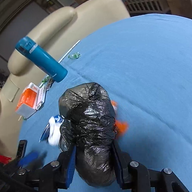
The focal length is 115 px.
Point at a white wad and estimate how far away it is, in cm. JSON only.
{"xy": [53, 129], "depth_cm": 23.0}
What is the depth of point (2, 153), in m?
0.725
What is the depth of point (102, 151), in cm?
9.8
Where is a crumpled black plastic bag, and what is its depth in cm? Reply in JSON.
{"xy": [89, 122], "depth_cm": 10.4}
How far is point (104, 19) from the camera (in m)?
0.547
